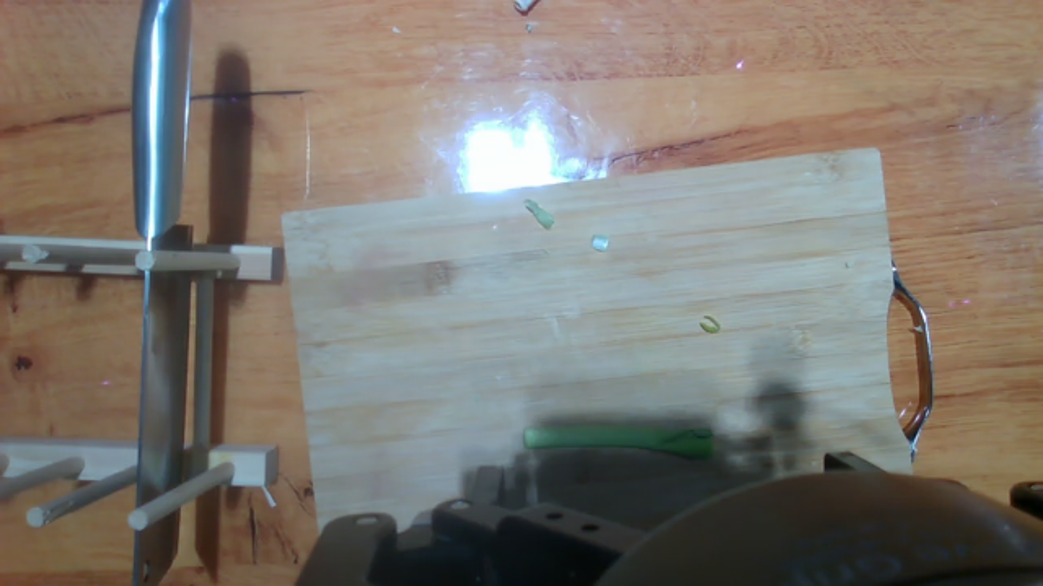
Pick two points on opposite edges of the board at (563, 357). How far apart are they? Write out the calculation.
Physical span ~ 32.4 cm
Endpoints: (304, 386), (886, 321)
Span in the image = sqrt((886 - 304)**2 + (386 - 321)**2) = 586 px
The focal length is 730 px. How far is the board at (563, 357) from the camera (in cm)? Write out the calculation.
Depth = focal length * physical span / span in the image = 730 * 32.4 / 586 = 40.4 cm
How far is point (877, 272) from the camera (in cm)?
40.8
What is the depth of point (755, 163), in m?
0.41
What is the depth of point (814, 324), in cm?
40.9
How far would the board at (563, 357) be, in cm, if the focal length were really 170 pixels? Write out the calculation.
Depth = focal length * physical span / span in the image = 170 * 32.4 / 586 = 9.4 cm
